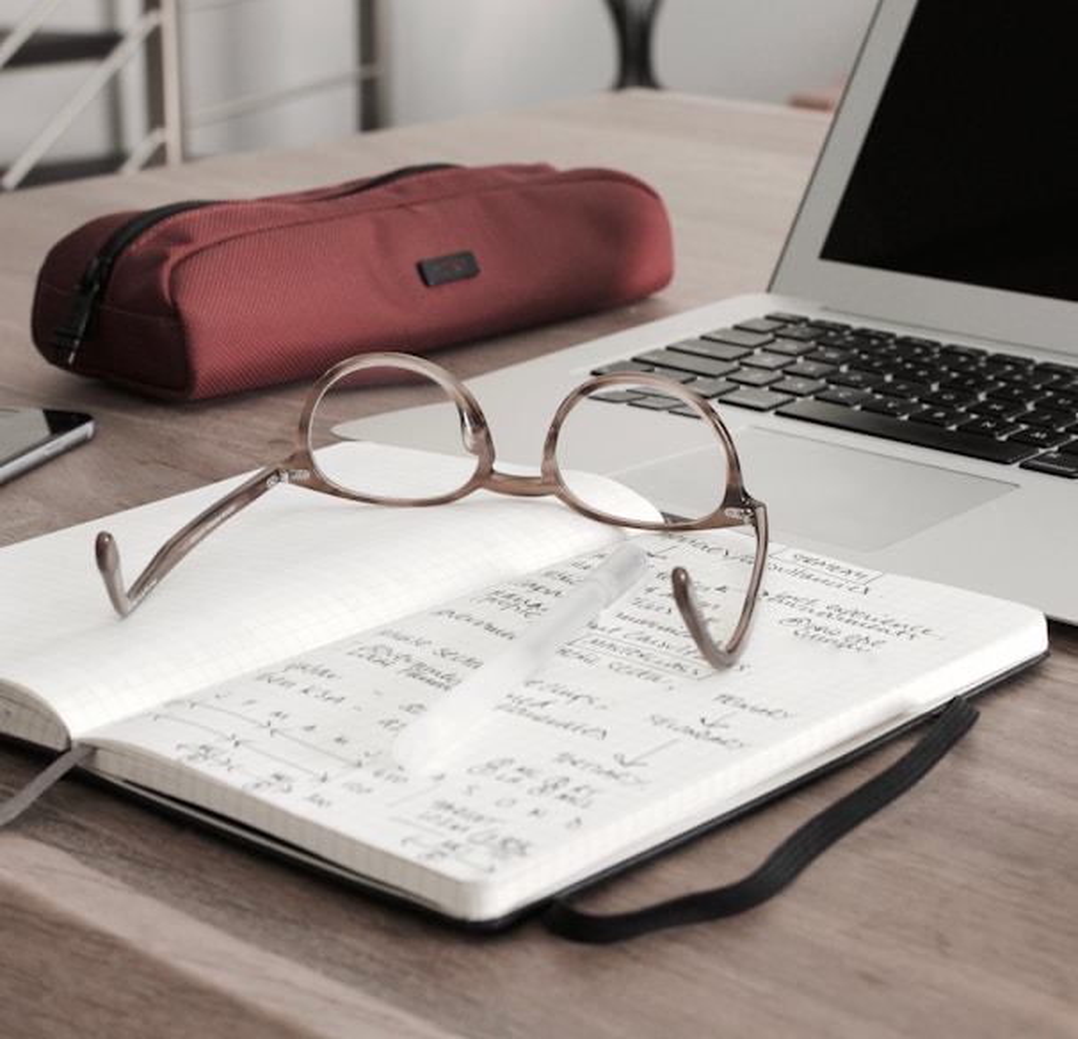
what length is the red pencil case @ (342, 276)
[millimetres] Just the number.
226
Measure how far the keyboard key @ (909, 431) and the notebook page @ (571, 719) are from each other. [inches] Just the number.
10.2
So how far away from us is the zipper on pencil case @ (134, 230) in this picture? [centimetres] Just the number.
93.7
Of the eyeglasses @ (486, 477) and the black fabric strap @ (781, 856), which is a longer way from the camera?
eyeglasses
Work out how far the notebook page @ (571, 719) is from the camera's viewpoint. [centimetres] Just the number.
64.9
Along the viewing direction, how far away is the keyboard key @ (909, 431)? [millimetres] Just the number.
873
